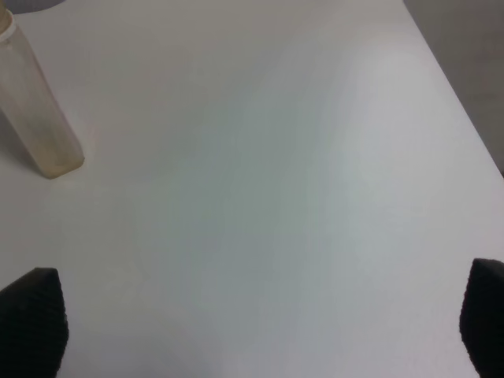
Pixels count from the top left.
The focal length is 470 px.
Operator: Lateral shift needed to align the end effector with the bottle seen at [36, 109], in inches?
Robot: Measured left/right from the fingertips, the bottle seen at [36, 109] sits 8.0 inches to the left.
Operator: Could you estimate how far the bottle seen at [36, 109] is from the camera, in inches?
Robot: The camera sees the bottle seen at [36, 109] at a depth of 17.6 inches.
